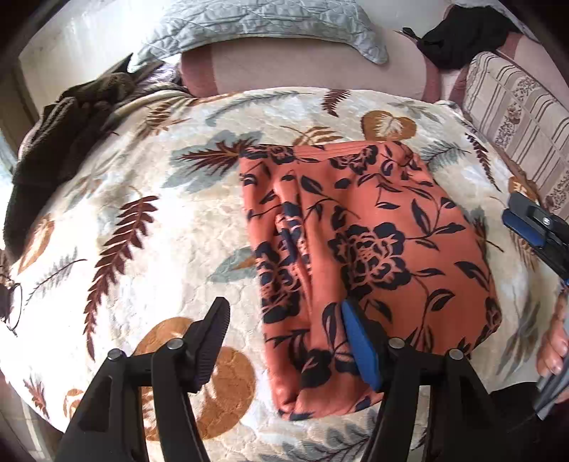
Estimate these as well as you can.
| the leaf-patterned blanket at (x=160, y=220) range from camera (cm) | 23.4 |
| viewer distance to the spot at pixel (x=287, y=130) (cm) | 32.5 |
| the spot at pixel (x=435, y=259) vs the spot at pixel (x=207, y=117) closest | spot at pixel (x=435, y=259) |
